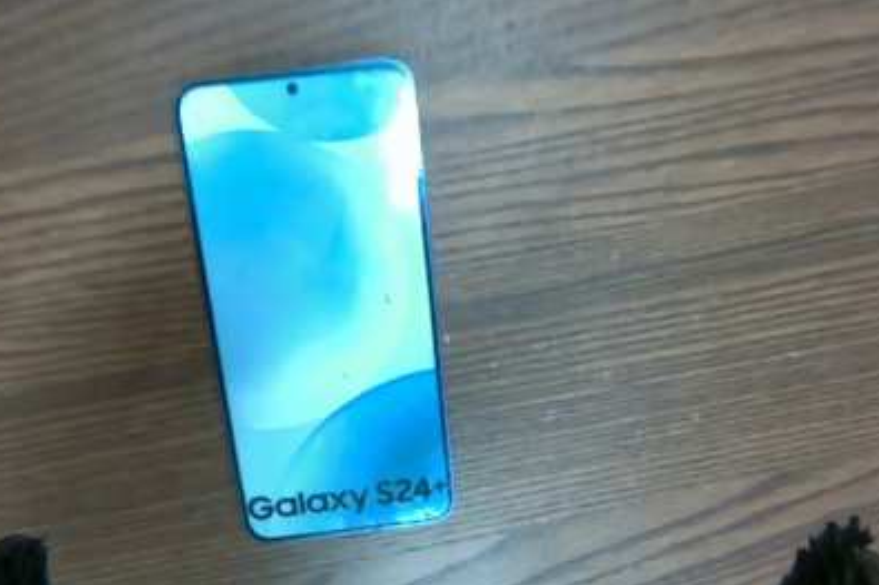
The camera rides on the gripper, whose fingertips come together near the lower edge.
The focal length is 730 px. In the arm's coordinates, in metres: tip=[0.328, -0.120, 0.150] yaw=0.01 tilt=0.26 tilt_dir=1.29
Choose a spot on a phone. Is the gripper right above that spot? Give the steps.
Phone: at (299, 141)
Going straight down, the gripper lands at: (361, 330)
Error right in the image ≈ -0.019 m
Error up in the image ≈ 0.062 m
Image right, in the arm's axes = (cos(yaw), sin(yaw)) = (cos(0.01), sin(0.01)) = (1.000, 0.010)
Image up, in the arm's axes = (-sin(yaw), cos(yaw)) = (-0.010, 1.000)
Move = error right * image right + error up * image up = -0.019 * (1.000, 0.010) + 0.062 * (-0.010, 1.000) = (-0.020, 0.062) m
Target = tip + move = (0.328, -0.120) + (-0.020, 0.062) = (0.308, -0.058) m
Distance to move = sqrt((-0.020)^2 + 0.062^2) = 0.065 m
Lined up (within 0.02 m)? 0.065 >= 0.02, so no
